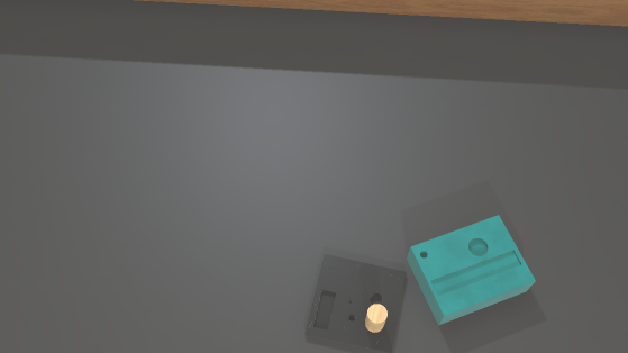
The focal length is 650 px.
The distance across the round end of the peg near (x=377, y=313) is 34 millimetres.
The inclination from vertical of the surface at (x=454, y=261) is 90°.
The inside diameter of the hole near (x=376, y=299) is 23 millimetres.
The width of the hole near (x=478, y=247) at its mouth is 35 millimetres.
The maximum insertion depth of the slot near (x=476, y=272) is 6 millimetres.
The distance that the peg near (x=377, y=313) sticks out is 57 millimetres.
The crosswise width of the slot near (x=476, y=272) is 29 millimetres.
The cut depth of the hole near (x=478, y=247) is 10 millimetres.
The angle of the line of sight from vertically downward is 29°.
